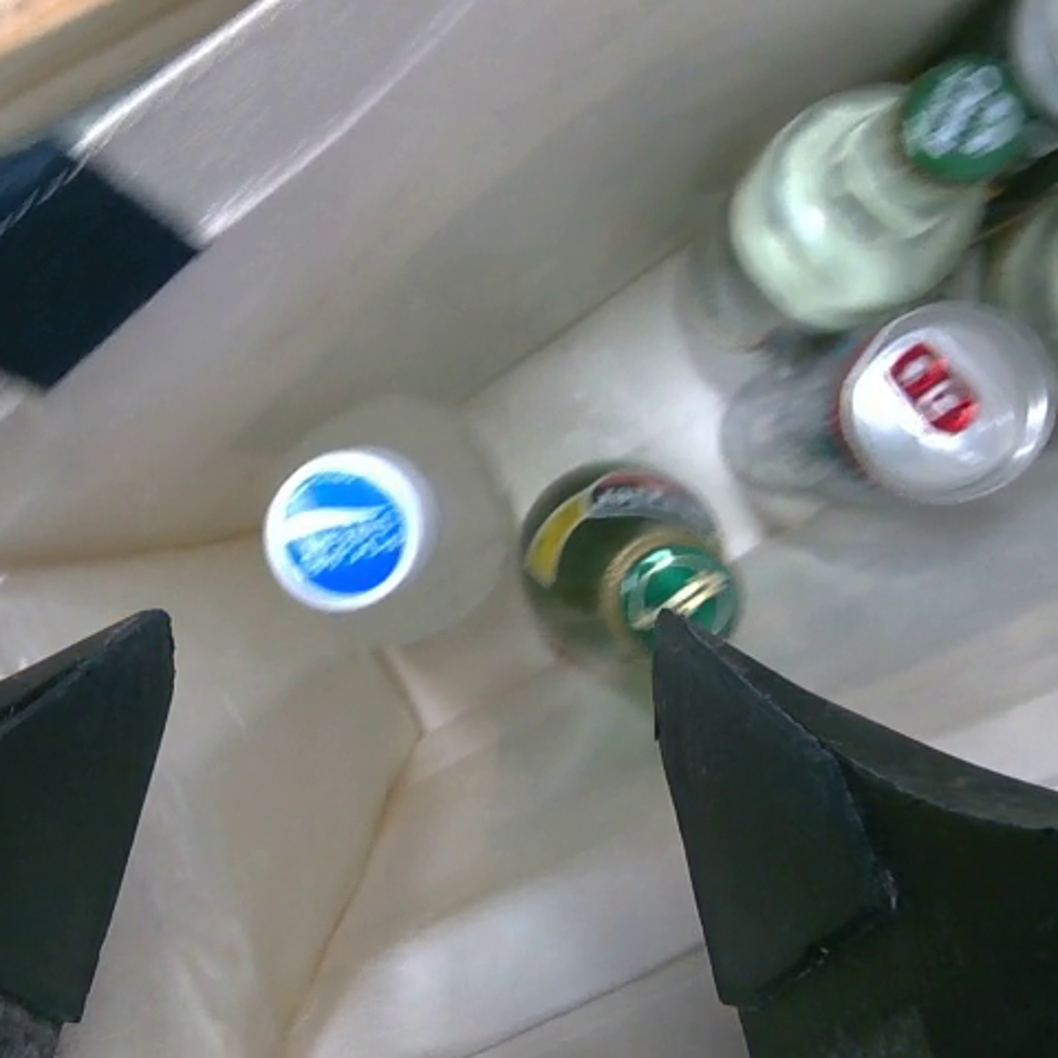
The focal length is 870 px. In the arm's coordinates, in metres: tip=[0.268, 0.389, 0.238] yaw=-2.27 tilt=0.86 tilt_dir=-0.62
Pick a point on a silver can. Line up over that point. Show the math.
Silver can: at (929, 408)
Going straight down, the gripper lands at: (432, 607)
Offset right in the picture ≈ 0.124 m
Offset up in the picture ≈ 0.047 m
Picture right, in the arm's axes = (cos(yaw), sin(yaw)) = (cos(-2.27), sin(-2.27)) = (-0.644, -0.765)
Picture up, in the arm's axes = (-sin(yaw), cos(yaw)) = (0.765, -0.644)
Move = offset right × picture right + offset up × picture up = 0.124 × (-0.644, -0.765) + 0.047 × (0.765, -0.644) = (-0.044, -0.125) m
Goal = tip + move = (0.268, 0.389) + (-0.044, -0.125) = (0.224, 0.264) m
Distance to move = √((-0.044)² + (-0.125)²) = 0.133 m
Lined up already (within 0.02 m)? 0.133 ≥ 0.02, so no
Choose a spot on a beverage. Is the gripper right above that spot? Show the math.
Beverage: at (858, 208)
Going straight down, the gripper lands at: (432, 607)
Offset right in the picture ≈ 0.103 m
Offset up in the picture ≈ 0.097 m
Picture right, in the arm's axes = (cos(yaw), sin(yaw)) = (cos(-2.27), sin(-2.27)) = (-0.644, -0.765)
Picture up, in the arm's axes = (-sin(yaw), cos(yaw)) = (0.765, -0.644)
Move = offset right × picture right + offset up × picture up = 0.103 × (-0.644, -0.765) + 0.097 × (0.765, -0.644) = (0.008, -0.141) m
Goal = tip + move = (0.268, 0.389) + (0.008, -0.141) = (0.276, 0.248) m
Distance to move = √(0.008² + (-0.141)²) = 0.141 m
Lined up (within 0.02 m)? 0.141 ≥ 0.02, so no
